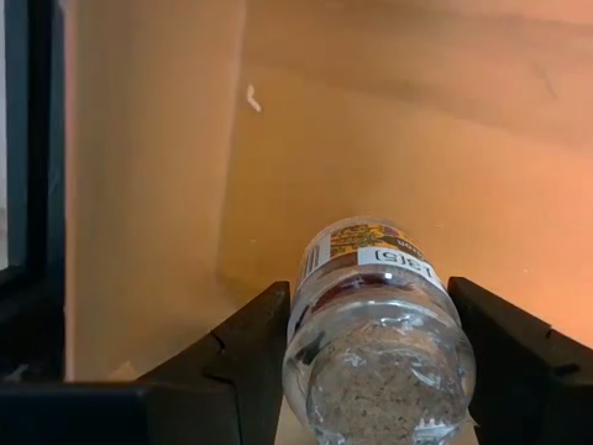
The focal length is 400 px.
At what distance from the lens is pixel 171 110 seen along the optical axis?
0.420 ft

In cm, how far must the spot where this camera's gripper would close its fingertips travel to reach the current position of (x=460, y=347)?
3.8

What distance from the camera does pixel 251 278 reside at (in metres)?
0.15

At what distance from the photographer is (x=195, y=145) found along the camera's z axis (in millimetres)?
132

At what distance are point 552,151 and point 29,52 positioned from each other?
157mm

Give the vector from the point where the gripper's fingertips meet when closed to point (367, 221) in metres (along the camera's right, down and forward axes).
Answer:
(0.001, -0.020, 0.003)

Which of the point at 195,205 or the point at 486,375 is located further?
the point at 195,205

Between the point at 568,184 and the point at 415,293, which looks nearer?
the point at 415,293

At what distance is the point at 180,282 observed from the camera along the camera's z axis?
0.15 metres

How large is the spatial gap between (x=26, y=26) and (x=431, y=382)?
0.14 meters

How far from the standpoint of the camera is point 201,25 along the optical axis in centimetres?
12.0

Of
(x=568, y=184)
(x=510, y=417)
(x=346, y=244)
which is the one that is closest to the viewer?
(x=510, y=417)

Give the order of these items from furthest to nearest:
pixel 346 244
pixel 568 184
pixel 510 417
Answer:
pixel 568 184 > pixel 346 244 > pixel 510 417

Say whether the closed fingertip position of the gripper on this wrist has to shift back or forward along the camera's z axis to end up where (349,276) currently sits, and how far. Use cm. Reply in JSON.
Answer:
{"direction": "back", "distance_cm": 2.4}

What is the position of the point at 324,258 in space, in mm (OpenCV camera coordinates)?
(7, 9, 97)

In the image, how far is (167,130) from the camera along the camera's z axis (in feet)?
0.42

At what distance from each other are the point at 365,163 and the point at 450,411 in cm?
8.1

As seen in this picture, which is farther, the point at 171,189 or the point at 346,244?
the point at 171,189

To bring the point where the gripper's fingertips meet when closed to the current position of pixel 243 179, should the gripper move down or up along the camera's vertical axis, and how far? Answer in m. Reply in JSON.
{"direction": "up", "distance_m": 0.034}

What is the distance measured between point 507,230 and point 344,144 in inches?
2.44

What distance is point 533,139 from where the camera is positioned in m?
0.12

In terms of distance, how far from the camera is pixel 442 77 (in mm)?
118

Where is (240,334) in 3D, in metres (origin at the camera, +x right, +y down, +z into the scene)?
(-0.010, 0.020, 0.074)

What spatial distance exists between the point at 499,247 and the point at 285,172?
77mm

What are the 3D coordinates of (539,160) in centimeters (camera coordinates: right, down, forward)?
(7.7, -2.0, 12.1)

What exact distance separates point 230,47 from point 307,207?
5.5cm

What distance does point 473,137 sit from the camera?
122mm
